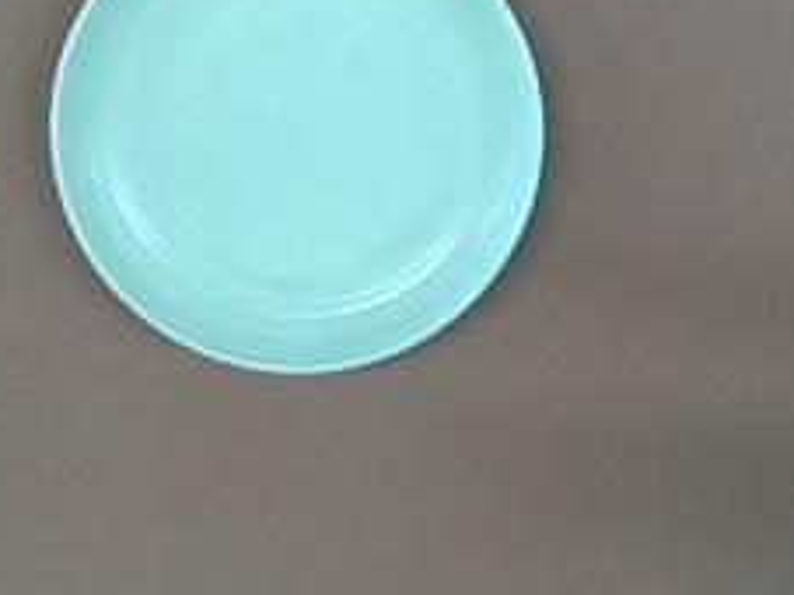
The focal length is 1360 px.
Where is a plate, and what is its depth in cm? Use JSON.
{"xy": [299, 110], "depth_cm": 56.4}
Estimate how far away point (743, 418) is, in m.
0.59
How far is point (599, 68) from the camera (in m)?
0.56
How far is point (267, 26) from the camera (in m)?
0.56
